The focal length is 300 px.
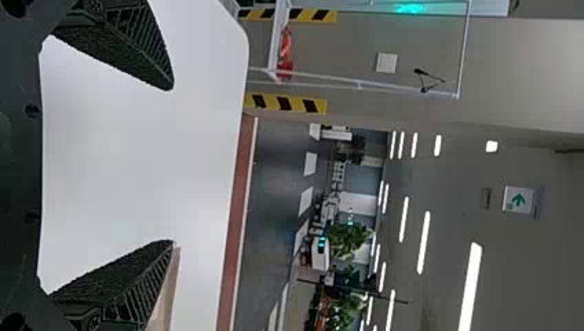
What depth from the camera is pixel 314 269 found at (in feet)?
23.477

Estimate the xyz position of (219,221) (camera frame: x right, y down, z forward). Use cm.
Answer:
(-13.0, 10.2, 53.5)

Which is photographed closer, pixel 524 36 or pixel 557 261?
pixel 524 36

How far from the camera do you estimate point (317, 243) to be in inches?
293.25

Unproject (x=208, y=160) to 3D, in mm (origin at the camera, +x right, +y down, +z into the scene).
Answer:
(-132, -6, 471)

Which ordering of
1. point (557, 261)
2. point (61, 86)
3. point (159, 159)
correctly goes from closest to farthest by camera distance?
point (61, 86) → point (159, 159) → point (557, 261)

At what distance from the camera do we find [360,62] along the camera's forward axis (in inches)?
79.49

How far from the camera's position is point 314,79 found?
204.1 cm

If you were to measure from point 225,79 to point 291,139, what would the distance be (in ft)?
14.830

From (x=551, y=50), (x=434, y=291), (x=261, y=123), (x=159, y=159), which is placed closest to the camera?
(x=159, y=159)

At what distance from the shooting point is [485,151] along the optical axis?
12.618 ft

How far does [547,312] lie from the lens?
2356 millimetres

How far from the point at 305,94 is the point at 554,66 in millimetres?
1528

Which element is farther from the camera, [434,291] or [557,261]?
[434,291]

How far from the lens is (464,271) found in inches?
157.91

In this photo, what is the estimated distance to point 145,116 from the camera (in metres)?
0.323

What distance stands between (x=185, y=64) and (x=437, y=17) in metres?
2.062

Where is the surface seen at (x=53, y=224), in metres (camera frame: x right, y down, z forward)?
(-0.191, 0.048, 0.236)

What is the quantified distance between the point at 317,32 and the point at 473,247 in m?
3.356

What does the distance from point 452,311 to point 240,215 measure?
342.9 centimetres

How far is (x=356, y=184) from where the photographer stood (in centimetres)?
1419.3

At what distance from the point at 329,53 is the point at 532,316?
2.782 metres

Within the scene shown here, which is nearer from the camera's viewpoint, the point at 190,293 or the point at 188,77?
the point at 188,77
